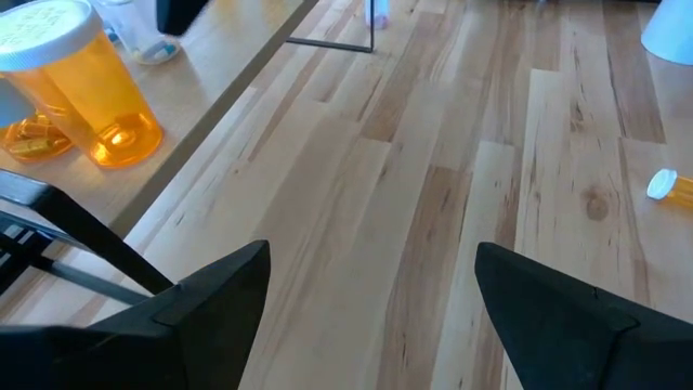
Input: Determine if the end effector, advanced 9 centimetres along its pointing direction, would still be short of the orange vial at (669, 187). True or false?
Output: true
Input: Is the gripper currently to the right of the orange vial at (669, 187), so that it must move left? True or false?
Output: false
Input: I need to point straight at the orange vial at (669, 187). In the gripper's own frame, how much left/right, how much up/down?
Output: 26.9 centimetres right, 4.0 centimetres down
